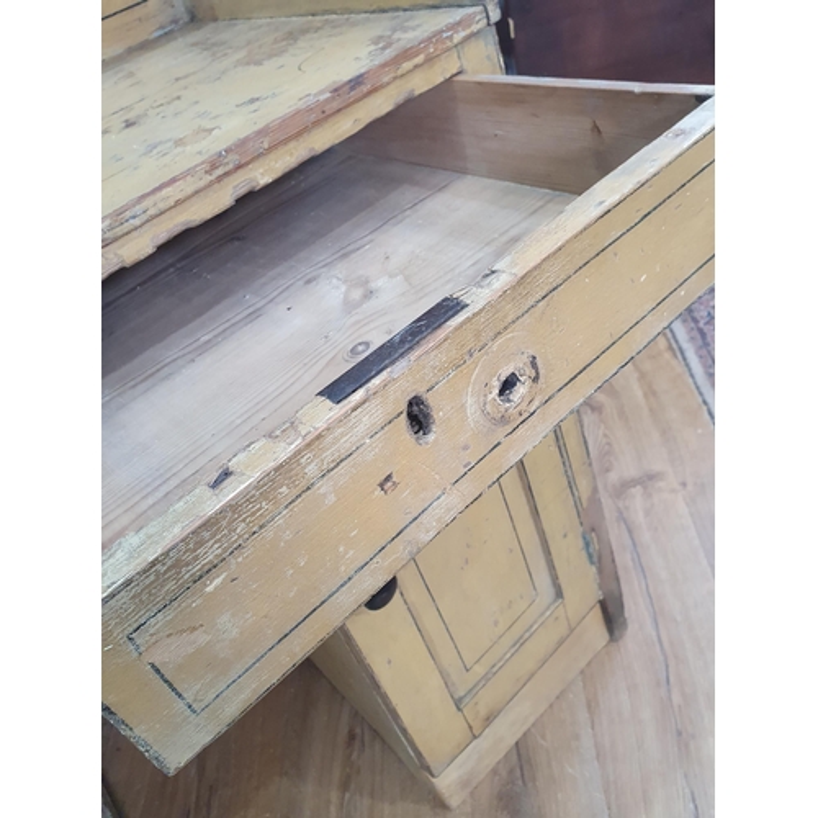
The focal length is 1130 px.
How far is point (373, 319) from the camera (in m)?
0.808
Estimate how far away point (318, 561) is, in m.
0.625
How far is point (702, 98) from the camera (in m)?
0.746
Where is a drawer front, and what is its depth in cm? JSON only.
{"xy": [398, 465], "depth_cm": 63.7}
